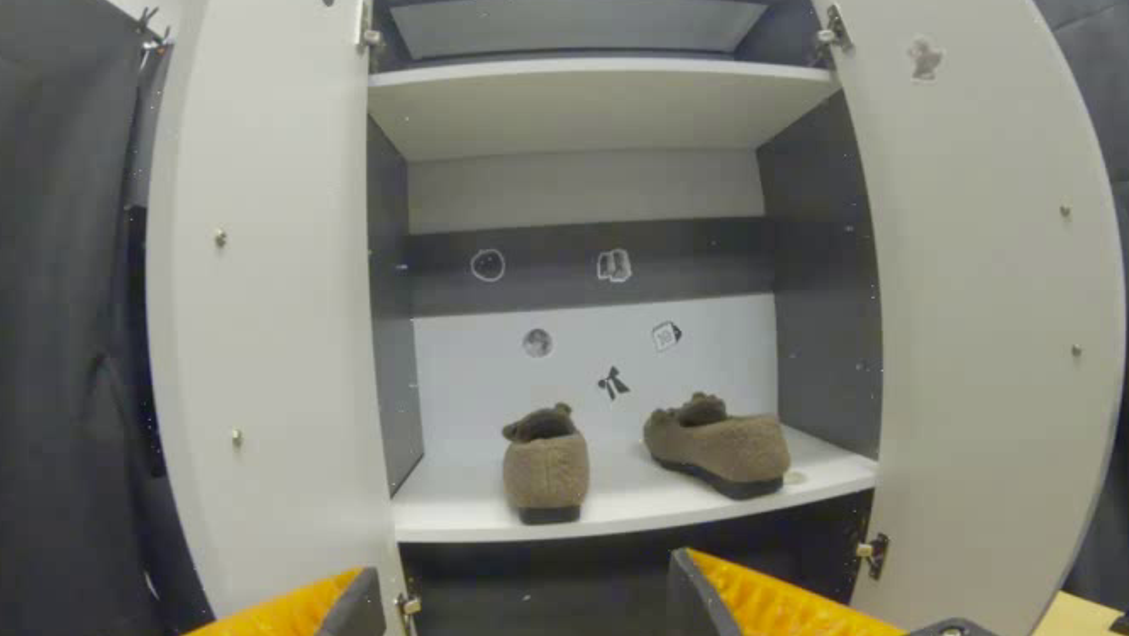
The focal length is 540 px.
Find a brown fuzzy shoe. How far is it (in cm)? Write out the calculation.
Location: (545, 457)
Opposite edges: (505, 467), (588, 461)
Size in the image = √((588 − 505)² + (467 − 461)²) = 83 px
Actual size ≈ 7.1 cm
Distance = focal length × actual size / size in the image = 540 × 7.1 / 83 = 46.2 cm
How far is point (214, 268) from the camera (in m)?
0.208
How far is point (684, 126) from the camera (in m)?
0.634
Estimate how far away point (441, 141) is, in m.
0.655
